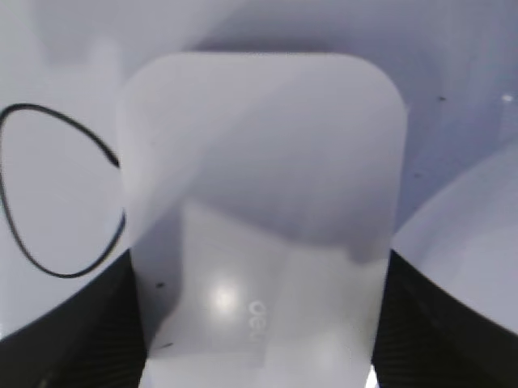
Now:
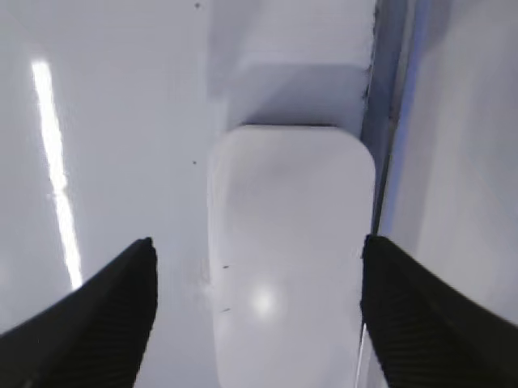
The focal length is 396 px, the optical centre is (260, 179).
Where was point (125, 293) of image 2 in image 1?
on the gripper
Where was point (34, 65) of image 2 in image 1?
out of view
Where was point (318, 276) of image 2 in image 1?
out of view
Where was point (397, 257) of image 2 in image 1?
on the gripper
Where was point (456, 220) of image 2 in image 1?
out of view
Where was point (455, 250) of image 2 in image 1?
out of view
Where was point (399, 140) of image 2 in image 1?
out of view
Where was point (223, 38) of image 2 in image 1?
out of view
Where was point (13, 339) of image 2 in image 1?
on the gripper
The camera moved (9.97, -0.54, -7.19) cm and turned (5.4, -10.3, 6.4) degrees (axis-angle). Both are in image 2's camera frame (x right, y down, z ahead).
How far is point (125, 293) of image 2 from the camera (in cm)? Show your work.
Same point in image 1: it moves with the camera, so can't triangulate
Depth by eye ~ 9.5 cm
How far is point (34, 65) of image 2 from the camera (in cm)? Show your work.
Same point in image 1: out of view, so can't triangulate
Depth by eye ~ 16.6 cm
